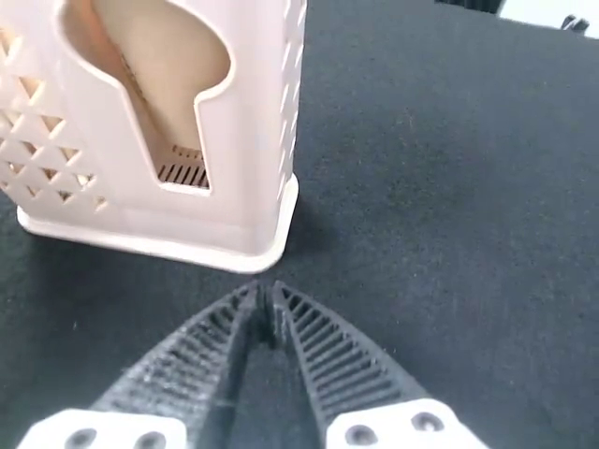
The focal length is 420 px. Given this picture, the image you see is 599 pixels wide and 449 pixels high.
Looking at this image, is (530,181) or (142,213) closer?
(142,213)

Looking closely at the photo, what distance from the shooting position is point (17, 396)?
175 millimetres

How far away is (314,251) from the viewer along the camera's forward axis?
21.8 centimetres

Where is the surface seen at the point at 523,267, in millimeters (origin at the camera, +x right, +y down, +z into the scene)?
(117, 25, 217)

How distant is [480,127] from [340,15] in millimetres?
153

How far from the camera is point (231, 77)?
0.117 meters

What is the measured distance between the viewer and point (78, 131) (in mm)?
149

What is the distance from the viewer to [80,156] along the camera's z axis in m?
0.160

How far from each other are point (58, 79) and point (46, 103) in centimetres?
1.4

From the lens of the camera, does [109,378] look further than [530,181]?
No

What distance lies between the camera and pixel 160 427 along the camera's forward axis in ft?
0.248

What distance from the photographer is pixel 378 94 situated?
29.2 cm

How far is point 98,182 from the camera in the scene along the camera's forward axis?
0.173m

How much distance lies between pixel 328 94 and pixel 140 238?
0.161 meters

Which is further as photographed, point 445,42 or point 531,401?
point 445,42

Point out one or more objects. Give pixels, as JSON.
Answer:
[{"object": "basket", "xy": [168, 122]}]

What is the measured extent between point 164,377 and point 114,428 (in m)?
0.017

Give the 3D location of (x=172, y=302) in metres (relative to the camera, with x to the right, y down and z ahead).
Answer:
(-0.057, 0.039, 0.199)
